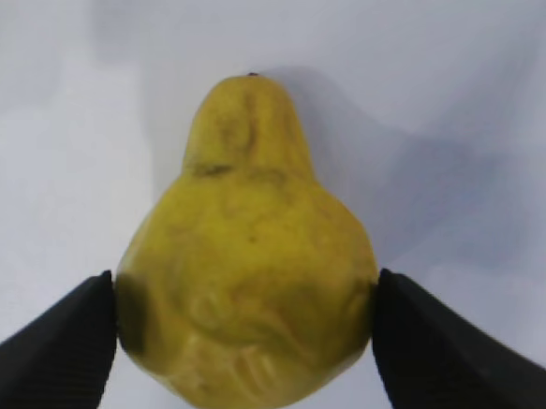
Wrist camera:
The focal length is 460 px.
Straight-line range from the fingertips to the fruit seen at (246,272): 2.5 centimetres.
